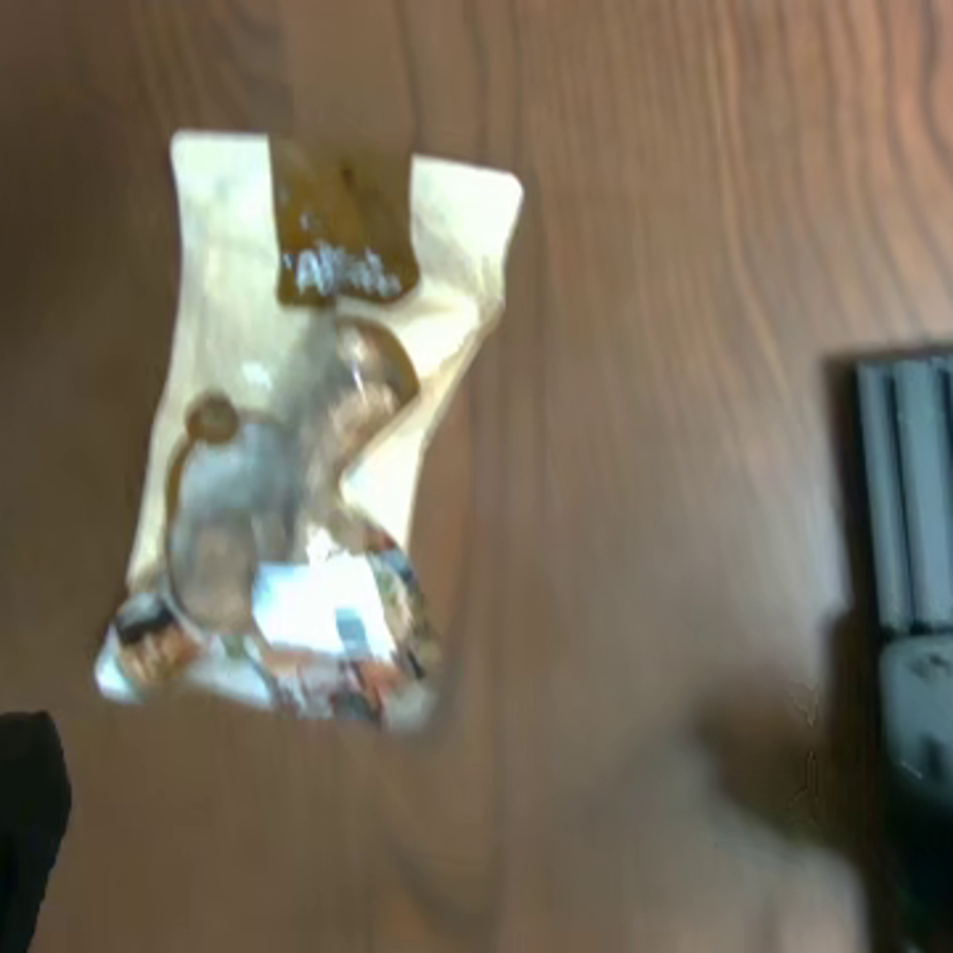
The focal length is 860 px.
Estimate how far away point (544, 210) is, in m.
0.341
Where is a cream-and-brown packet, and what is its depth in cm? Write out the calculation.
Location: (345, 239)
Endpoints: (268, 708), (349, 152)
Size in the image = √((349 - 268)² + (708 - 152)²) = 562 px
Actual size ≈ 22.2 cm
Distance from the camera = focal length × actual size / size in the image = 860 × 22.2 / 562 = 34.0 cm
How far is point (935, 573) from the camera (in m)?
0.317
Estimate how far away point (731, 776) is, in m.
0.349
